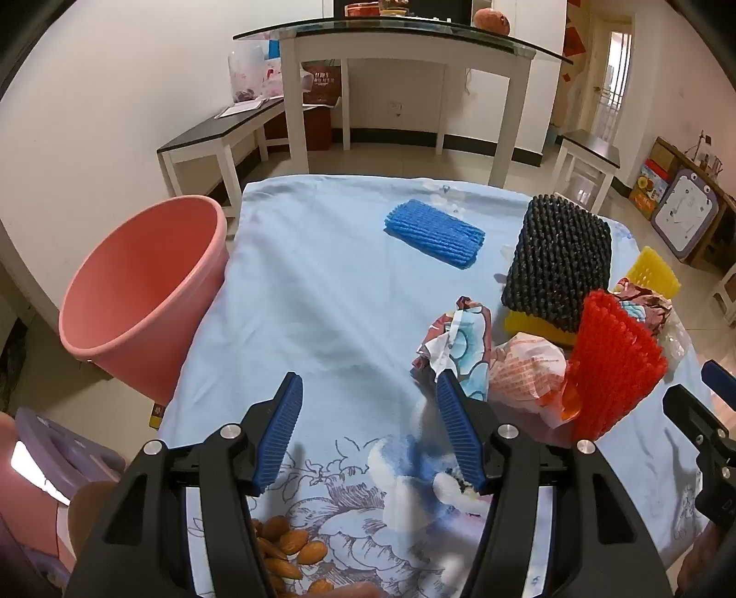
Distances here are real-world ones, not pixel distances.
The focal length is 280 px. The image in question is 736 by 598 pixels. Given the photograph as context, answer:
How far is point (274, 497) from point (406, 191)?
1.007 ft

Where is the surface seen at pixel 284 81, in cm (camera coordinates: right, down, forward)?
(-21.8, -57.2, 53.8)

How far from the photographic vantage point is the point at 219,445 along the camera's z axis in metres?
0.065

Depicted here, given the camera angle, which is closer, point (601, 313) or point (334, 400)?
point (601, 313)

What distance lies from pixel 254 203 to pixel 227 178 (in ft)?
2.298

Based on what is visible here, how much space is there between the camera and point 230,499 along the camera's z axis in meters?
0.048

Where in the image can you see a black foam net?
(558, 262)

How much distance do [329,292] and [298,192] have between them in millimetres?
156

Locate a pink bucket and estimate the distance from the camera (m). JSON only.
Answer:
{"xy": [139, 294], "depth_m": 0.297}

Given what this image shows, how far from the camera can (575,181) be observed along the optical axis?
5.150 feet

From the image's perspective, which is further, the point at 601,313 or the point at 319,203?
the point at 319,203

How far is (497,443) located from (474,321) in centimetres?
9.5

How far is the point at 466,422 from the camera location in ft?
0.267

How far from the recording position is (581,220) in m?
0.161

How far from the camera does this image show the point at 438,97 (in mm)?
1422

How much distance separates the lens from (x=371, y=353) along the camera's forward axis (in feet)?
0.589

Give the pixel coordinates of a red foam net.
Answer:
(612, 363)

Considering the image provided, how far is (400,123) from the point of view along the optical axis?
1.592 m

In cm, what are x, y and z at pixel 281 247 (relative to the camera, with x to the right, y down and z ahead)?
(-7.7, -4.9, 23.7)

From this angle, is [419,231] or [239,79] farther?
[239,79]

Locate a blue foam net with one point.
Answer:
(435, 235)
